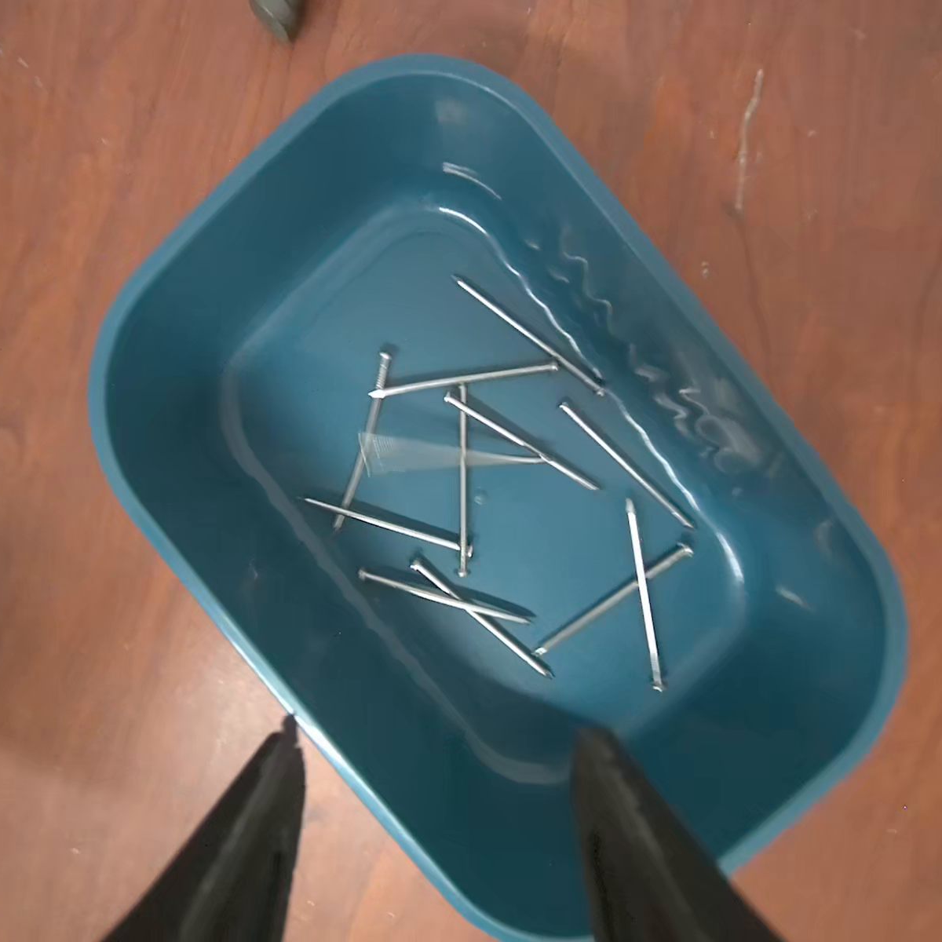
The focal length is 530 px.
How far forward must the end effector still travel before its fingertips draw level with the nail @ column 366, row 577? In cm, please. 11.5 centimetres
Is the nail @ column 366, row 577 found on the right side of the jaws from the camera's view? No
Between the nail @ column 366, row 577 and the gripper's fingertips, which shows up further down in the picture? The gripper's fingertips
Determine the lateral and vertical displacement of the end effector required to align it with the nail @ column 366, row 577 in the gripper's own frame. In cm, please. 3.4 centimetres left, 5.1 centimetres down
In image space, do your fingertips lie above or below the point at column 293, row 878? Above
